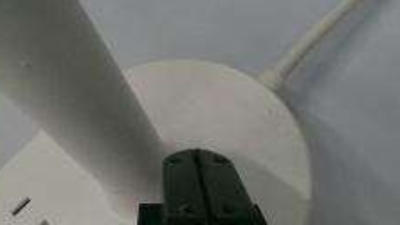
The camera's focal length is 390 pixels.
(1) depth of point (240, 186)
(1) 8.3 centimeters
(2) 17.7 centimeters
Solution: 1
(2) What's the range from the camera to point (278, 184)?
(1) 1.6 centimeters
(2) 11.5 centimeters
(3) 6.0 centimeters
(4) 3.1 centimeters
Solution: 2
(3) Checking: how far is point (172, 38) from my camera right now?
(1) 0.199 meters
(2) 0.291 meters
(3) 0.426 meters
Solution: 1
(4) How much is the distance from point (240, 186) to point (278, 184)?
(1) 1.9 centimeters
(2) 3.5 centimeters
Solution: 2
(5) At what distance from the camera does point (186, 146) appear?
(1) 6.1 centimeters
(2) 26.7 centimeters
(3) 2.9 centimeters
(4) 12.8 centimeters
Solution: 4
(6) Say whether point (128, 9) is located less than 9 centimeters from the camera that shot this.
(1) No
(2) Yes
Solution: 1
